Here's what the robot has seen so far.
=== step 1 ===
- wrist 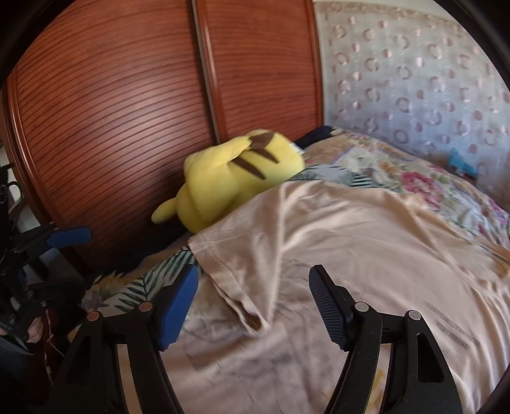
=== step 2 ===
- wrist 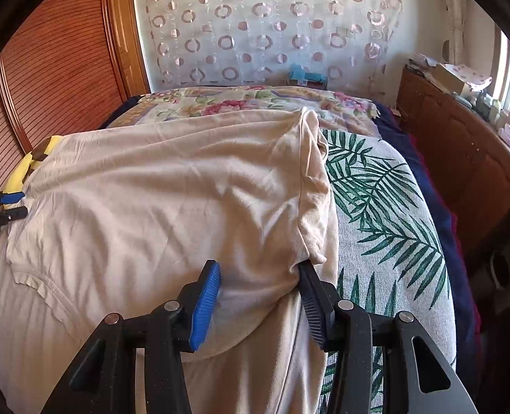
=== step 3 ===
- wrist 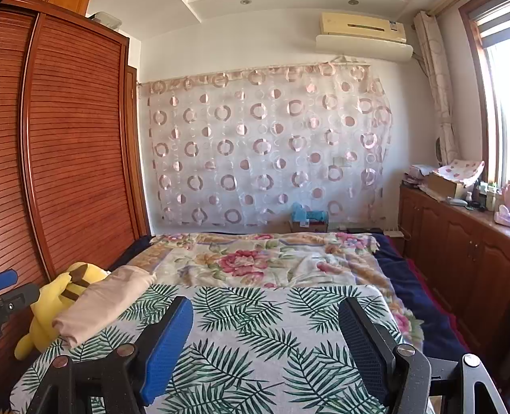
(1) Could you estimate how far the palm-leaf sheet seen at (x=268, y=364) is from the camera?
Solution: 0.319 m
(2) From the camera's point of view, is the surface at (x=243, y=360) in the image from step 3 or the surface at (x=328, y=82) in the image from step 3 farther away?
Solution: the surface at (x=328, y=82) in the image from step 3
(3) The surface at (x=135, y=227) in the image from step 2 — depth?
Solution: 0.165 m
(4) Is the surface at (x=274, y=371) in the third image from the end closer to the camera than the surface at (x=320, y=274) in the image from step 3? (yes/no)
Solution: yes
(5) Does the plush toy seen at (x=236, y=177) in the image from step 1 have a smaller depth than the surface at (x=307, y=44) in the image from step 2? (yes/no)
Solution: yes
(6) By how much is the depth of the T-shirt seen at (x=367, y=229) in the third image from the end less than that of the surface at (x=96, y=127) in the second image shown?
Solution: 0.603 m
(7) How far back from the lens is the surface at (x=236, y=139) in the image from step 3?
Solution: 2.123 m
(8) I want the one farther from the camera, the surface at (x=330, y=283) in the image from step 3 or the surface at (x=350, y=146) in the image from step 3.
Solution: the surface at (x=350, y=146) in the image from step 3
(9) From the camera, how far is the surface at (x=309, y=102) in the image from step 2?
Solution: 1.049 m
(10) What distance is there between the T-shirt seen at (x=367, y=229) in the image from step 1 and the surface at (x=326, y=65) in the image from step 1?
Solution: 2.083 m
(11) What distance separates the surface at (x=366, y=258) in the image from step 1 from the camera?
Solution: 0.193 m
